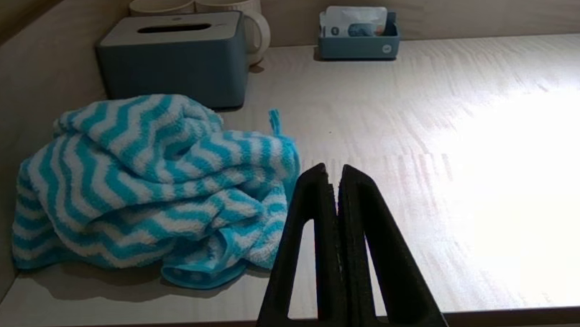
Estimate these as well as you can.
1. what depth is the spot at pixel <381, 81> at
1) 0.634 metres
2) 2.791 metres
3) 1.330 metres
1)
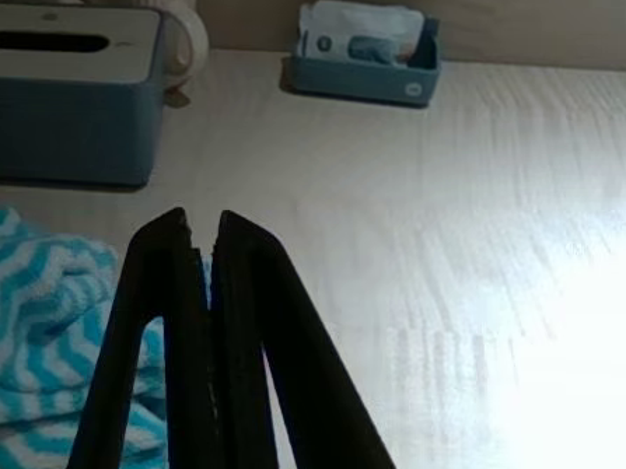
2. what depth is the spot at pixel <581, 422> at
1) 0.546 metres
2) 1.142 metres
1)
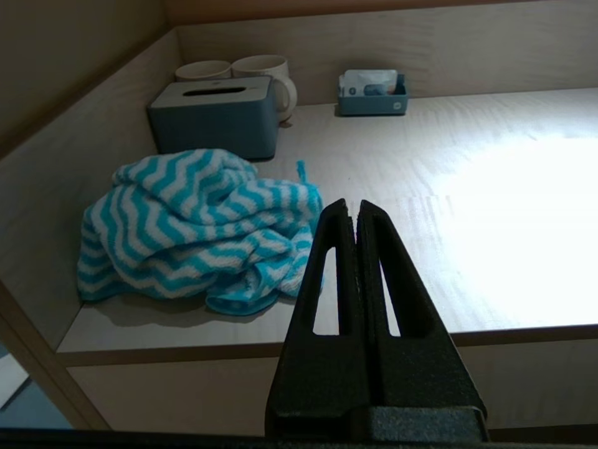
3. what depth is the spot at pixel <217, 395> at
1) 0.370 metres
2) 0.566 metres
1)
